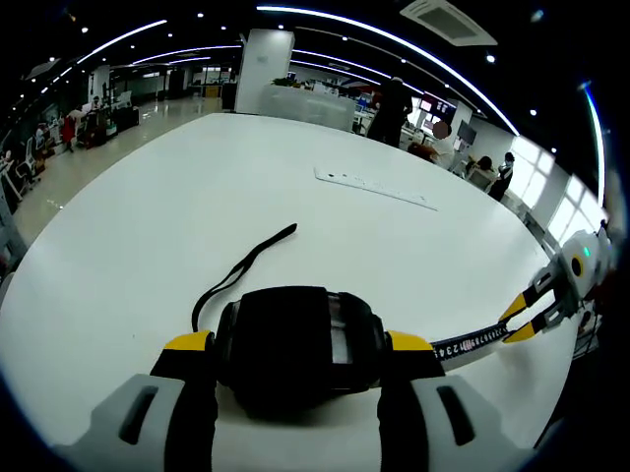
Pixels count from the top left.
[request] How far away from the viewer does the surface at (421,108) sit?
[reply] Close to 395.7cm.
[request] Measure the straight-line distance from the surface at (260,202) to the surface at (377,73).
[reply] Estimated: 654.0cm.
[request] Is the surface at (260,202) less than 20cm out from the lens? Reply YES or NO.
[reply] NO.
